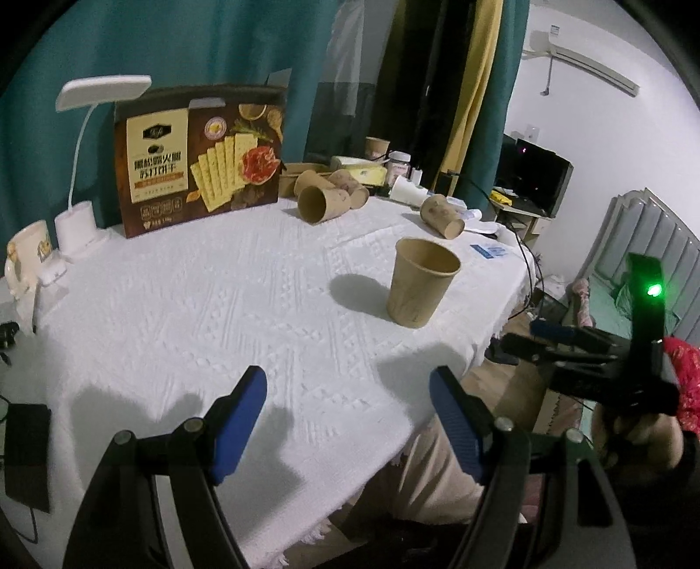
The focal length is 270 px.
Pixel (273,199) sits 549 mm from the camera.
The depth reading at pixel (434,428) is 408 mm.
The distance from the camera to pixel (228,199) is 474 mm.
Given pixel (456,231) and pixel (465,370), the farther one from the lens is pixel (456,231).
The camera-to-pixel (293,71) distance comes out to 448 mm.
